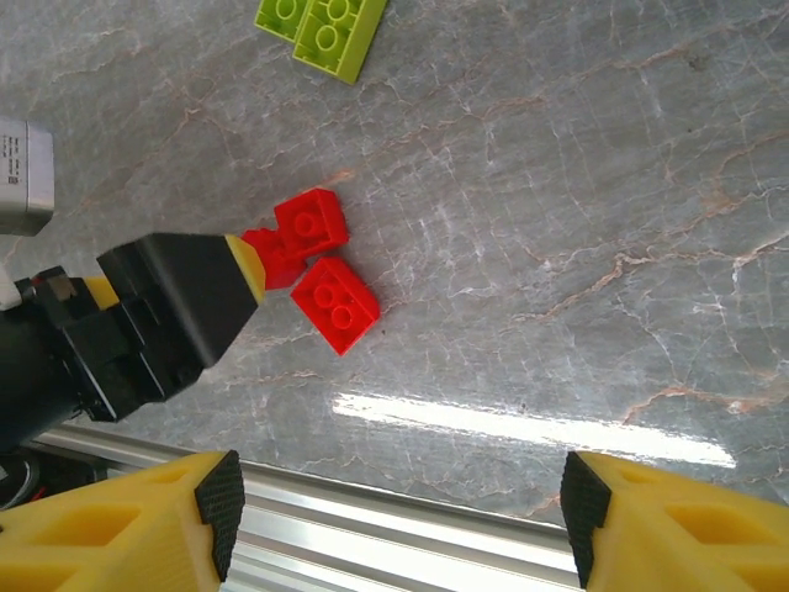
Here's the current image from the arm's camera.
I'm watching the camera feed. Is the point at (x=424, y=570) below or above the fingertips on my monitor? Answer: The point at (x=424, y=570) appears below the fingertips in the photo.
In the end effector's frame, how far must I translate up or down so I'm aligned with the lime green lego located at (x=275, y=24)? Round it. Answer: You'd move 4 in up.
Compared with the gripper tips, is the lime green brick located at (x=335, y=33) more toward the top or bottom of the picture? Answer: The lime green brick located at (x=335, y=33) is nearer the top of the picture than the gripper tips.
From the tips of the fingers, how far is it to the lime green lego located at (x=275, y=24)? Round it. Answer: I estimate 11 in.
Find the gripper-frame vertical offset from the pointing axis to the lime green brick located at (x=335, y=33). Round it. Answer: Move 3 in up.
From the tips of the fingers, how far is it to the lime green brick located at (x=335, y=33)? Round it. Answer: I estimate 9 in.
